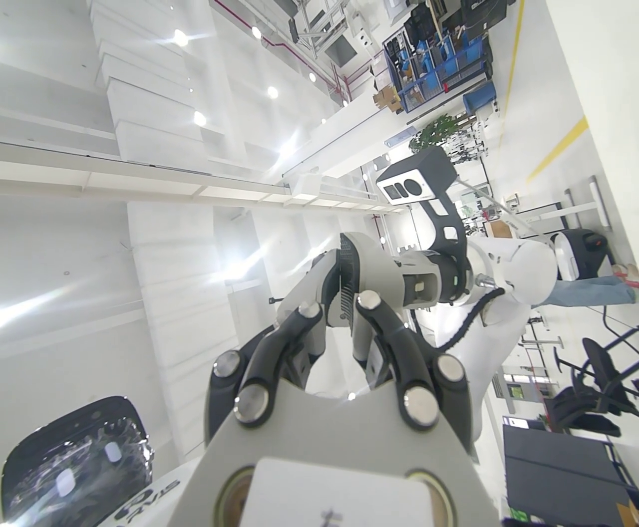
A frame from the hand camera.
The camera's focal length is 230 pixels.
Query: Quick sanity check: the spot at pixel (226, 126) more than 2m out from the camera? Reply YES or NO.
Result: YES
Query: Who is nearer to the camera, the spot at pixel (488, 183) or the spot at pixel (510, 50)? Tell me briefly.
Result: The spot at pixel (510, 50) is in front.
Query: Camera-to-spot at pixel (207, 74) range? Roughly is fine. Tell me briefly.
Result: About 4.3m from the camera.
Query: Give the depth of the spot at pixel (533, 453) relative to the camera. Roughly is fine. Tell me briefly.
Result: 3.4m, roughly.
